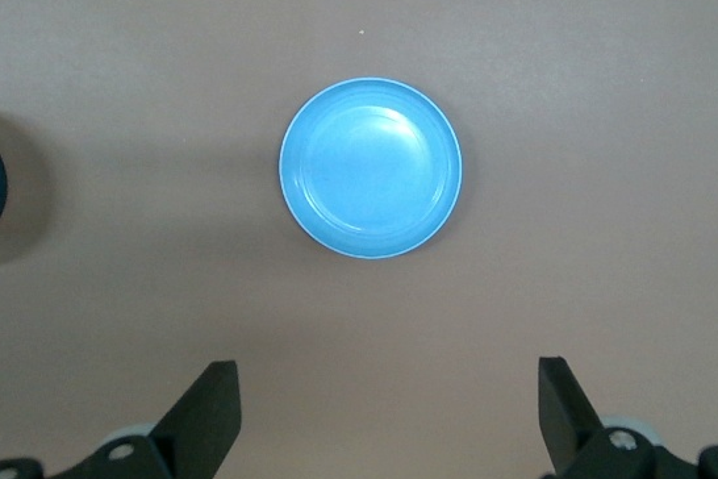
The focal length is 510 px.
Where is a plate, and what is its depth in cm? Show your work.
Pixel: (371, 166)
Edge pixels: (279, 168), (460, 168)
Size in the image = 460 − 279 = 181 px
True size ≈ 19.9 cm
Distance = focal length × true size ÷ size in the image = 510 × 19.9 ÷ 181 = 56.1 cm
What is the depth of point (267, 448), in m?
0.615
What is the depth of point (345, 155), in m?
0.566
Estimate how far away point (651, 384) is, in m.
0.615
